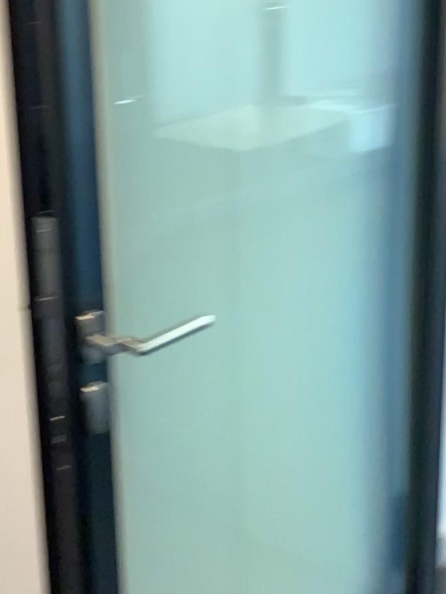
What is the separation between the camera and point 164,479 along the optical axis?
1.75m

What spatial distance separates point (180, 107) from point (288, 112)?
286 millimetres

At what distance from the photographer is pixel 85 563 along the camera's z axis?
147 centimetres

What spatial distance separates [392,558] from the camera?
238 centimetres

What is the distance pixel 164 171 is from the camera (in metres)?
1.57

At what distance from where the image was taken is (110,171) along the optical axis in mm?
1472

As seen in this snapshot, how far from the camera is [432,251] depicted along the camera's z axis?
212cm

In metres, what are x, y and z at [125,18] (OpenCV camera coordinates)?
(-0.13, -0.39, 1.44)

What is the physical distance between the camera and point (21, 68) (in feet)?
4.04

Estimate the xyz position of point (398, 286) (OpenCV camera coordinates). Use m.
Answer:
(0.35, -0.02, 2.18)

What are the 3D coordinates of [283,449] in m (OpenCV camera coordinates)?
(0.11, 0.28, 2.01)

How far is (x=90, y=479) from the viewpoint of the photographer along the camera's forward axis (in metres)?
1.42

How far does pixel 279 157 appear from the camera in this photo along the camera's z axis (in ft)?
5.90
